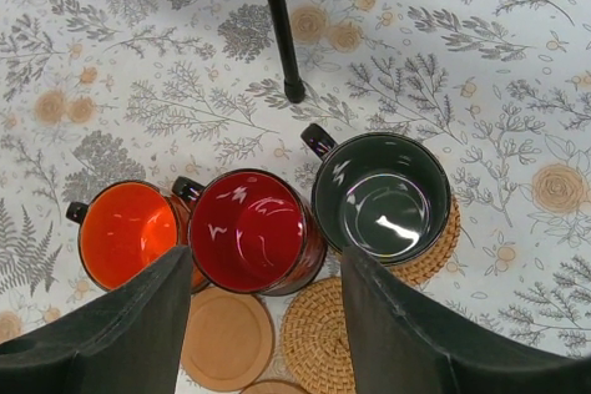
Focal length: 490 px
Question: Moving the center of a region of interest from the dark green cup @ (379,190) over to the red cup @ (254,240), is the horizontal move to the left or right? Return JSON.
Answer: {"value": "left"}

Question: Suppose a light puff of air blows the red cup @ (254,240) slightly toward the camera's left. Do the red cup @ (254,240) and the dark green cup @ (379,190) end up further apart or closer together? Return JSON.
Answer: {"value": "further apart"}

